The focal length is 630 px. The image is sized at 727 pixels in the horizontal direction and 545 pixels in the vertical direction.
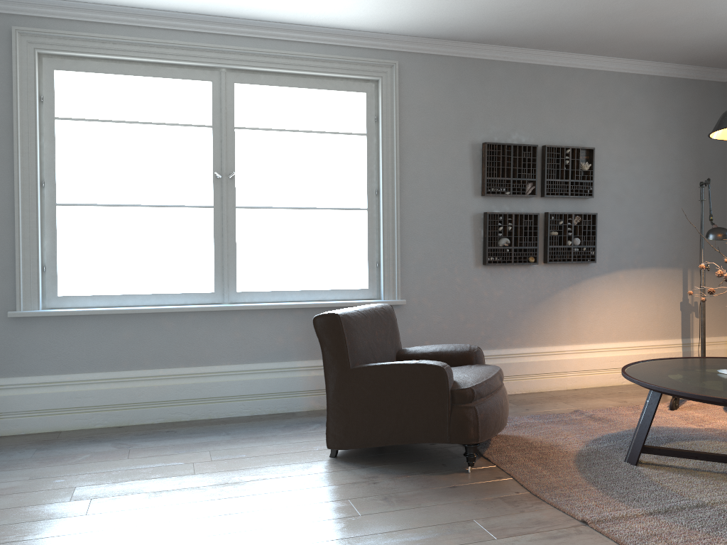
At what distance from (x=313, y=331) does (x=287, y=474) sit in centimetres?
152

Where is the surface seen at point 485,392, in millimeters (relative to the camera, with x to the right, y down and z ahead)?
(621, 631, 3212)

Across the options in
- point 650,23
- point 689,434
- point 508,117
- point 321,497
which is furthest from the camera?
point 508,117

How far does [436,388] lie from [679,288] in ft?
11.3

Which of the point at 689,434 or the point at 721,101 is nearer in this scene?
the point at 689,434

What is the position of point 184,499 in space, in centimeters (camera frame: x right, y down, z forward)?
(-81, 104, 283)

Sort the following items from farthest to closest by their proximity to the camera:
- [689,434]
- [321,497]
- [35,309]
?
[35,309]
[689,434]
[321,497]

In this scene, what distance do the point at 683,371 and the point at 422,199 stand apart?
2251 millimetres

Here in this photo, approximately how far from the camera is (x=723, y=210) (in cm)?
568

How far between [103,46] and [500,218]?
3.08 meters

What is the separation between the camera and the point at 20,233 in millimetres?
3962

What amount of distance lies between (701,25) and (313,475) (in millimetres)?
4106

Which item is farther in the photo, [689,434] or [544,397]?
[544,397]

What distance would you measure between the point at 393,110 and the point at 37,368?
3.02m

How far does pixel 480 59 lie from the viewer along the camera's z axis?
4945 millimetres

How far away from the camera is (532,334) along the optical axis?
5.10 m

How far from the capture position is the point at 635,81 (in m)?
5.39

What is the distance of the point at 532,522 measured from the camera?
2.54m

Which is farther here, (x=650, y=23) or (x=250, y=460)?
(x=650, y=23)

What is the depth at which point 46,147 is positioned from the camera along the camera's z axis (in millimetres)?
4068

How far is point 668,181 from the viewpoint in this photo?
5.49 meters

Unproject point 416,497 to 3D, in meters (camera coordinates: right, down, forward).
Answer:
(0.24, 1.03, 2.83)

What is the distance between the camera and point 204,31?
14.1ft
